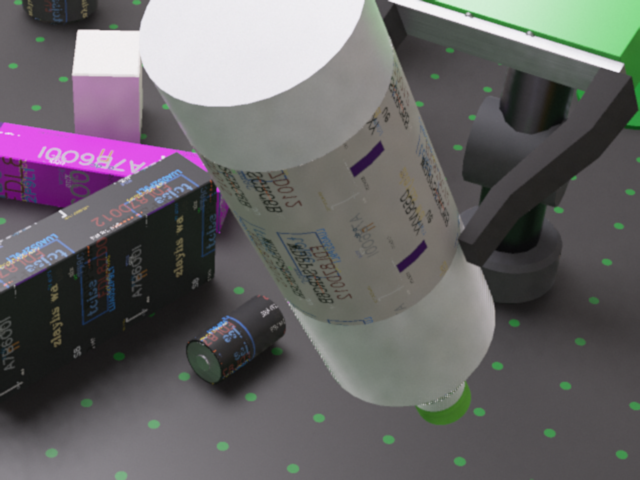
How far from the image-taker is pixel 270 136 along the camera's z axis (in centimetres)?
53.5

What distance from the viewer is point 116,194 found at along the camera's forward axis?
95.8 cm

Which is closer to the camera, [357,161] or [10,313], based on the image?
[357,161]

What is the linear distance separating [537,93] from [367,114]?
0.429 metres

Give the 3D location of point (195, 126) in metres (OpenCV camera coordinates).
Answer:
(-0.046, -0.042, 0.543)

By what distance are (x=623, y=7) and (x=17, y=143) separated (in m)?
0.540

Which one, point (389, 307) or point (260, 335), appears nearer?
point (389, 307)

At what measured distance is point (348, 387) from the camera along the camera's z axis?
2.322 ft

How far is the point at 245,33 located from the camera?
539 millimetres

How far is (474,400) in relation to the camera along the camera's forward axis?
95.8 cm

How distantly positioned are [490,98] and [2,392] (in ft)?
1.218

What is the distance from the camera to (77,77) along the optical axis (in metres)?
1.098

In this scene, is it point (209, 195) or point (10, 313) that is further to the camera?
point (209, 195)

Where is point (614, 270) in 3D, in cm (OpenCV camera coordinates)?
(21.3, 2.2, 107.1)

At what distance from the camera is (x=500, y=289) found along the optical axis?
102.2 cm

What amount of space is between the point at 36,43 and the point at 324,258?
72.3 centimetres

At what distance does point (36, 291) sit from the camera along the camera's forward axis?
2.954ft

